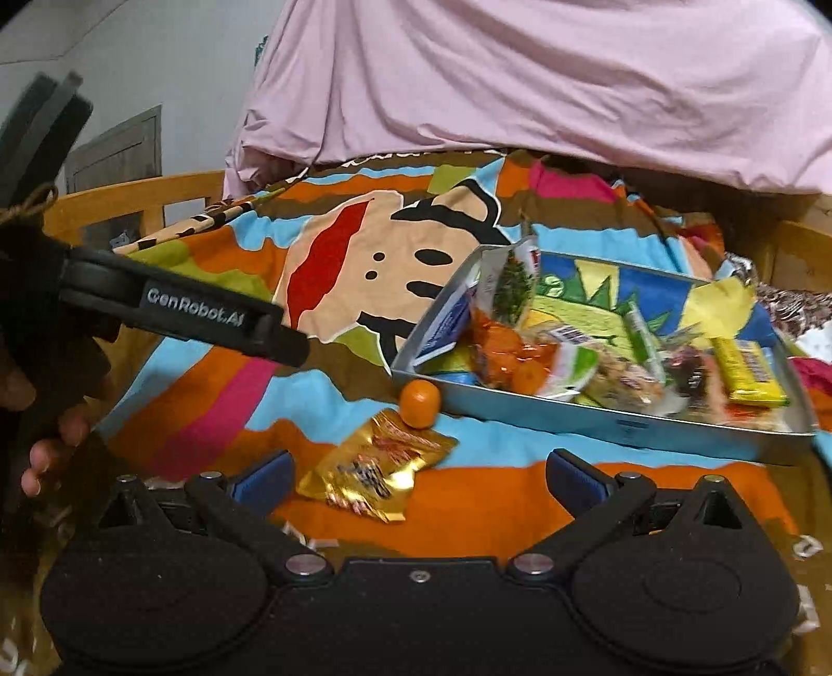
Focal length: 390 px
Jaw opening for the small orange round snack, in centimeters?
2.9 cm
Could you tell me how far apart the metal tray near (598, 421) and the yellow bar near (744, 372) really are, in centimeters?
14.5 cm
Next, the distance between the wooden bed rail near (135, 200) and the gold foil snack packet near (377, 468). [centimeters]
62.4 cm
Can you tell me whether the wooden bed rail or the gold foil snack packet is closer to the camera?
the gold foil snack packet
